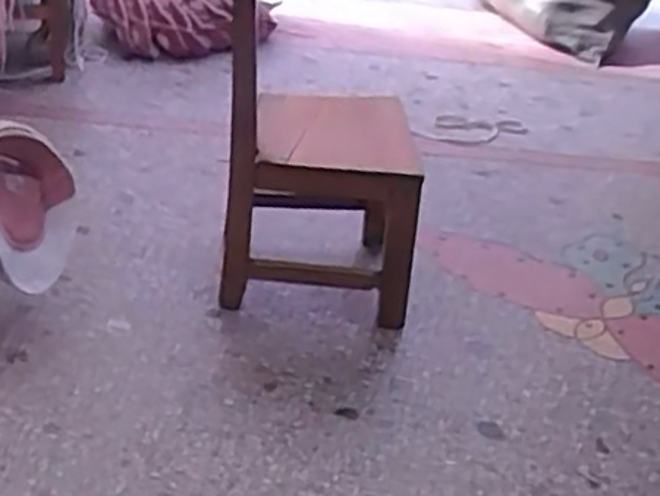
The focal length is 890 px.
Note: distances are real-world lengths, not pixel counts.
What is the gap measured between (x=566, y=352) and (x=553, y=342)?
0.092 feet

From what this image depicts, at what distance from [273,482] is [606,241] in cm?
87.8

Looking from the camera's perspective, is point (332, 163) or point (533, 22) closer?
point (332, 163)

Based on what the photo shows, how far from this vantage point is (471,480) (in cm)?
106.8

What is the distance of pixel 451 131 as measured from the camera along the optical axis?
6.498 ft

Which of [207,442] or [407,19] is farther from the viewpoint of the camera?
[407,19]

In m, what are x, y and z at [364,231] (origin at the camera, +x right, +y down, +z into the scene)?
(0.056, -0.028, 1.484)

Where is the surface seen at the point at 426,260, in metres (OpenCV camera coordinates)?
(0.155, 0.021, 1.469)

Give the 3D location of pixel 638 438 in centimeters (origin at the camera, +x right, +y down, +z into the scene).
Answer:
(39.6, 24.5, 117.1)

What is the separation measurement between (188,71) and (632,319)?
1179 millimetres

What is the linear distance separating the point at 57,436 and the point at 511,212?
0.966 meters

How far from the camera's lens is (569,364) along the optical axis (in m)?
1.298

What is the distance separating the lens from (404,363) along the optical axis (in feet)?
4.095

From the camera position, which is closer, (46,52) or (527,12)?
(46,52)

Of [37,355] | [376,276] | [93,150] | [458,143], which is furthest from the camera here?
[458,143]

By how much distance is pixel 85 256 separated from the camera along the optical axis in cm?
138.6

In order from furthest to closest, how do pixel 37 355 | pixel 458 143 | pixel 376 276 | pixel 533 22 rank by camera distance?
pixel 533 22 > pixel 458 143 > pixel 376 276 > pixel 37 355

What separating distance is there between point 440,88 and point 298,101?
93.8 cm

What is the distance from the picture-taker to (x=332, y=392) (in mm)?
1168

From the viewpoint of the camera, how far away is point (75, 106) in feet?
6.214

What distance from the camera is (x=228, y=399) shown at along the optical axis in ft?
3.714

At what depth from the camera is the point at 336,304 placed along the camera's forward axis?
4.358 feet

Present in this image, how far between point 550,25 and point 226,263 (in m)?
1.580
